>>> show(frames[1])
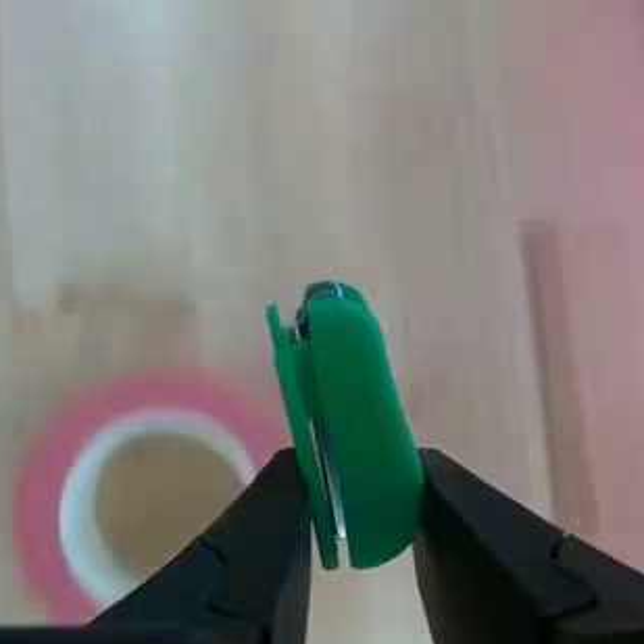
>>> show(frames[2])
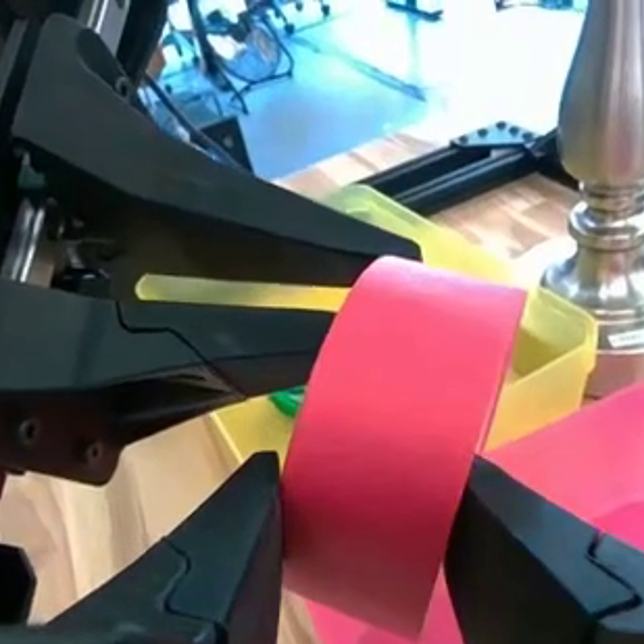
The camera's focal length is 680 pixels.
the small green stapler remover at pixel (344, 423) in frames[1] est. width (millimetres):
15
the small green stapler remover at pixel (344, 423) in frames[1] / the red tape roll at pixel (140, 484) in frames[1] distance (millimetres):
91
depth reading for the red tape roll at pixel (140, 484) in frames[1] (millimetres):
164
